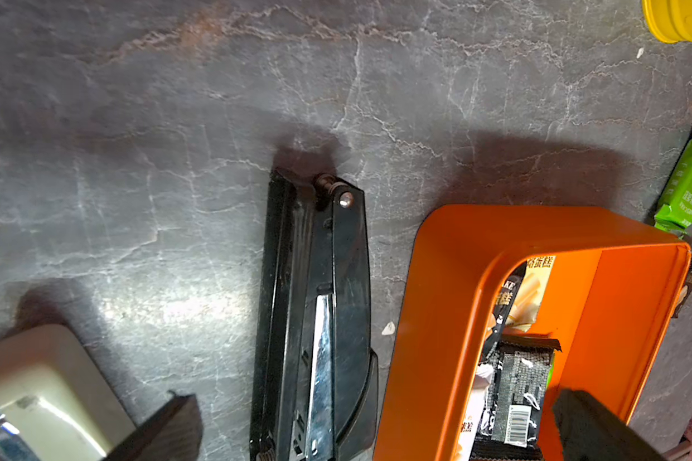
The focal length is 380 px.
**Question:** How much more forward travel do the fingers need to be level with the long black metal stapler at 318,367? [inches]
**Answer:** Around 2.4 inches to go.

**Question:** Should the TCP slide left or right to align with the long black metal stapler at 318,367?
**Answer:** My answer: left.

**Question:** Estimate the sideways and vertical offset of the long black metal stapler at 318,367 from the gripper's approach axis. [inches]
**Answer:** You'd move 1.1 inches left and 2.2 inches down.

